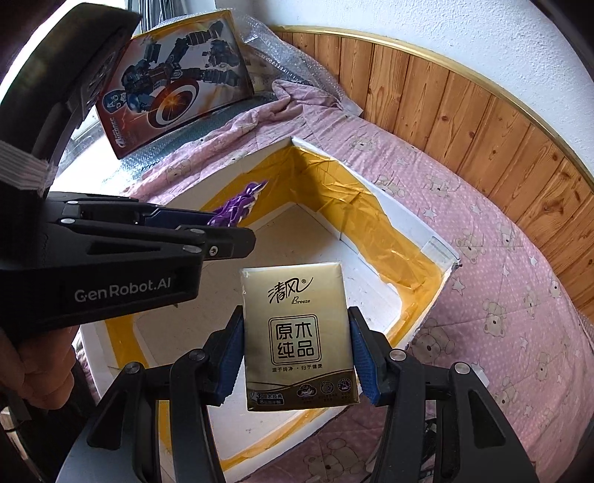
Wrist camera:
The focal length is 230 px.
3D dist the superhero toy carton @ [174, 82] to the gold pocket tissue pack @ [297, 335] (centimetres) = 66.5
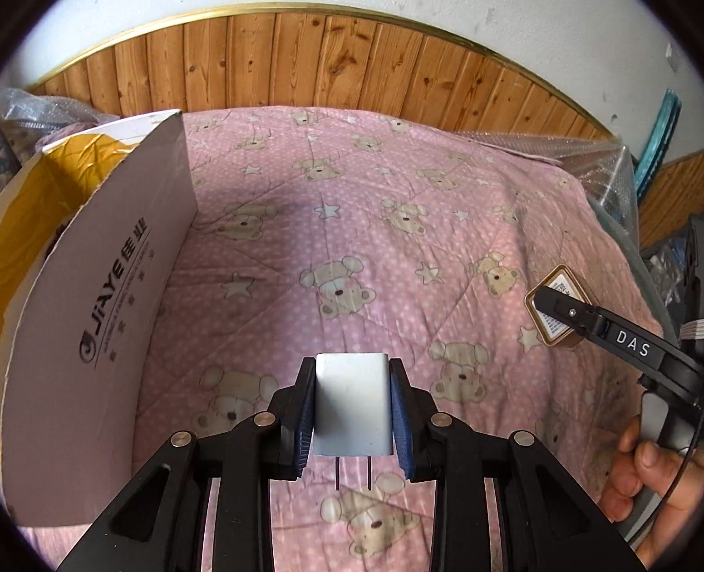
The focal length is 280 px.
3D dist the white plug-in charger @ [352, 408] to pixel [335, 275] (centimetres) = 15.8
